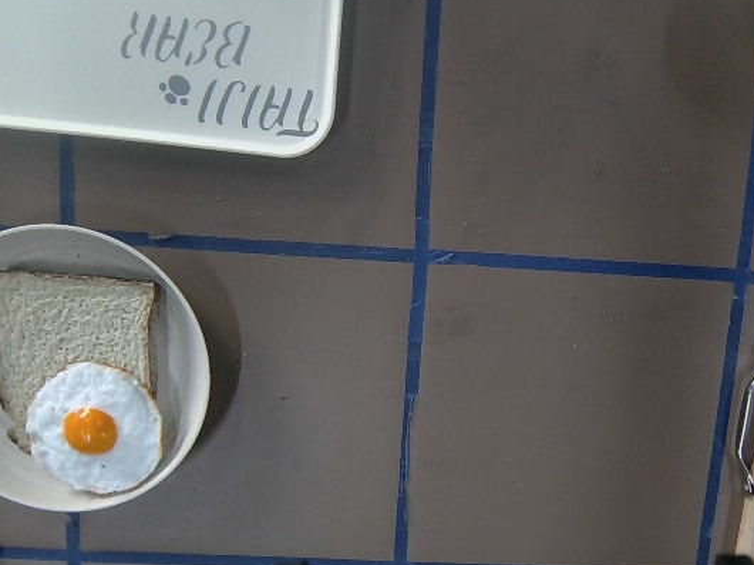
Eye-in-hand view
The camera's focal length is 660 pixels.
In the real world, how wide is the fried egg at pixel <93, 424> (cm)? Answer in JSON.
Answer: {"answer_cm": 9.2}
